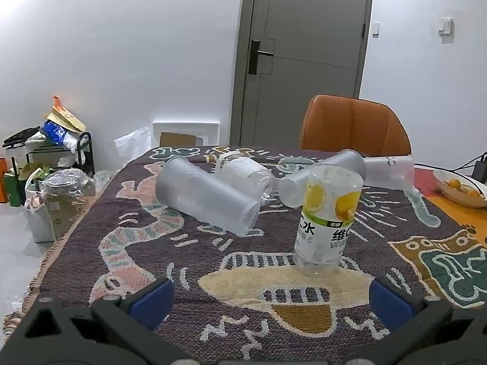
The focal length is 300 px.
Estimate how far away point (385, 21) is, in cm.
152.5
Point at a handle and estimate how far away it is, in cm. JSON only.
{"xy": [254, 51], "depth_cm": 171.9}
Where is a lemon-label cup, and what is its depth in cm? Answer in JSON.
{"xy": [332, 193], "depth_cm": 30.5}
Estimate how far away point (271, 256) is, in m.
0.392
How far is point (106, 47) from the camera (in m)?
1.496
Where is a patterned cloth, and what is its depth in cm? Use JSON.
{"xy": [243, 302], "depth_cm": 31.1}
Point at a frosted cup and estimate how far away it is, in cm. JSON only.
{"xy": [185, 188], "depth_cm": 42.2}
